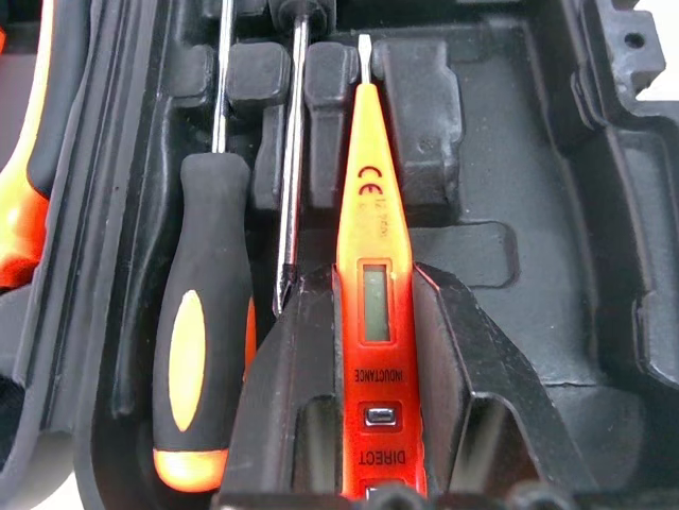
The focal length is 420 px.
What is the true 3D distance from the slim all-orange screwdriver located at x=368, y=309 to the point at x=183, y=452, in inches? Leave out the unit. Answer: 1.9
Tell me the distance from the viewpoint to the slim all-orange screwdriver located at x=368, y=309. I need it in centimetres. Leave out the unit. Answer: 8.7
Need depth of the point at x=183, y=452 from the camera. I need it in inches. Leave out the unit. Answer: 3.4
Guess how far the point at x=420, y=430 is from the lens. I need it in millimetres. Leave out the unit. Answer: 81
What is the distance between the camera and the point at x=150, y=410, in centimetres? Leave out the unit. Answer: 9.5
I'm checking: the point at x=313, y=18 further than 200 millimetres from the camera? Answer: No
